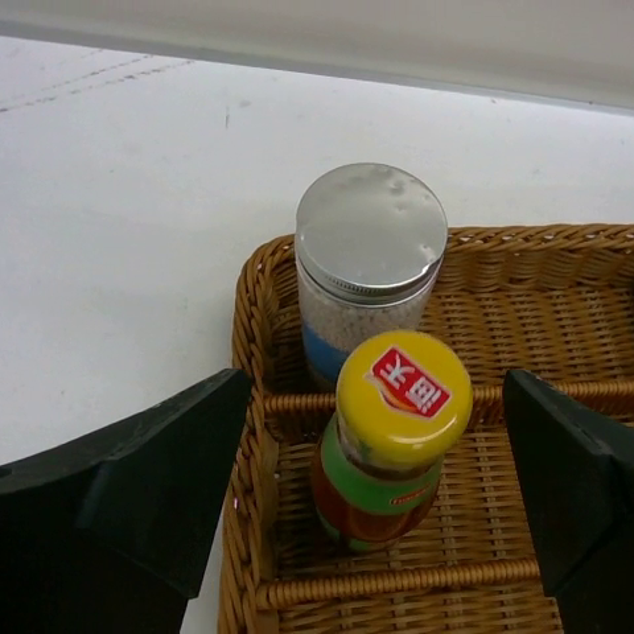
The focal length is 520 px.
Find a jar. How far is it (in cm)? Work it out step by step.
Pixel: (370, 223)
Edges: (298, 280), (438, 270)
Apparent span = sqrt((438 - 298)^2 + (280 - 270)^2) = 140 px
Real span ≈ 5.4 cm
Depth = focal length * real span / apparent span = 520 * 5.4 / 140 = 20.1 cm
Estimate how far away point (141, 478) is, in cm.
9.2
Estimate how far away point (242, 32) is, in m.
0.458
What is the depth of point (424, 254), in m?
0.189
